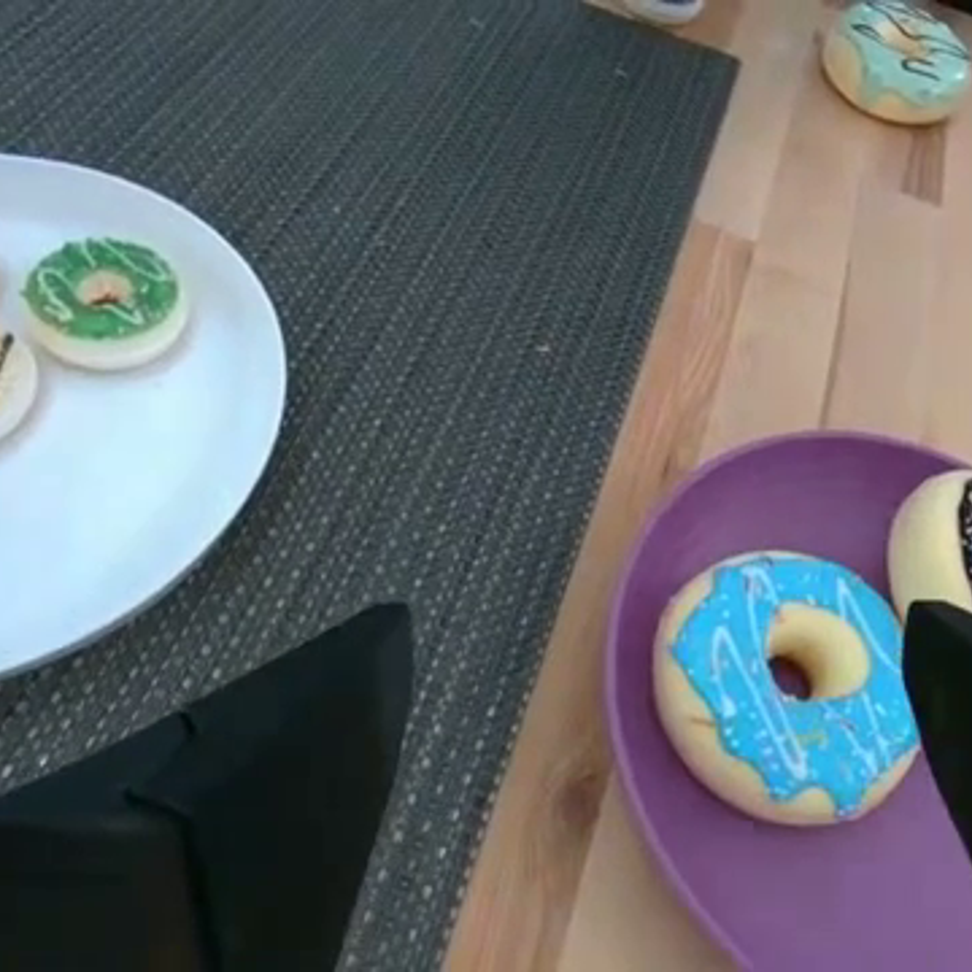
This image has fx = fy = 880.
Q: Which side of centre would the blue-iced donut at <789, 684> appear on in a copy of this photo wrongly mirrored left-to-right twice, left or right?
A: right
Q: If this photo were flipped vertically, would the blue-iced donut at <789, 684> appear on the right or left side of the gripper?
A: right
